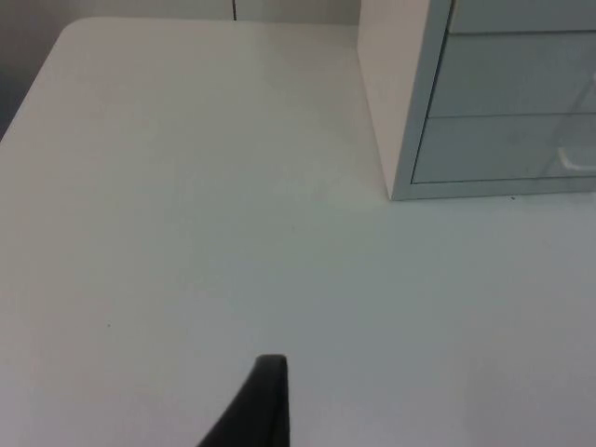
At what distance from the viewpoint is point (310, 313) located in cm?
45.8

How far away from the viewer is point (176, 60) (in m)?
0.69

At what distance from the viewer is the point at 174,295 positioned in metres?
0.47

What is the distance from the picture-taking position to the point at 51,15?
0.75m

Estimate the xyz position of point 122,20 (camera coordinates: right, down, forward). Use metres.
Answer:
(-0.232, -0.277, 0.746)

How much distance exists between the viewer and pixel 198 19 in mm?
746

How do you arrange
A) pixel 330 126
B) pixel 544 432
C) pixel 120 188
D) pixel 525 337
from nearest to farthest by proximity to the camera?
pixel 544 432 < pixel 525 337 < pixel 120 188 < pixel 330 126

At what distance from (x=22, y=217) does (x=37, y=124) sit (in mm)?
135

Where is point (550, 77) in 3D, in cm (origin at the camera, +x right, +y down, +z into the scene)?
(19.0, -11.9, 43.9)

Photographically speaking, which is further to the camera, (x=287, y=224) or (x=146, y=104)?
(x=146, y=104)

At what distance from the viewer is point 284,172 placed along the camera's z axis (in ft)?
1.85

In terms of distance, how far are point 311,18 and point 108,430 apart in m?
0.56

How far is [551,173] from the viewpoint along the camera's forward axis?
1.730ft

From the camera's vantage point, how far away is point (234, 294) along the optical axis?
1.535 ft

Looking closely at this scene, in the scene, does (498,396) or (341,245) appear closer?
(498,396)

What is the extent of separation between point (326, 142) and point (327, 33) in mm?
216

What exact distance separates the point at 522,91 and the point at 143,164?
1.155 feet

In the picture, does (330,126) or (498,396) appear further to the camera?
(330,126)

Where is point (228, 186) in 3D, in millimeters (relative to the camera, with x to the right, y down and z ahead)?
(-71, -45, 551)

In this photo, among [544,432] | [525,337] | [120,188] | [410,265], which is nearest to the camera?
[544,432]

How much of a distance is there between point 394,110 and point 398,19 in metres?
0.07

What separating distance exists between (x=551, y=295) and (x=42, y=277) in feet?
1.38

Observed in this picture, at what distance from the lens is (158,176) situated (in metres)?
0.56
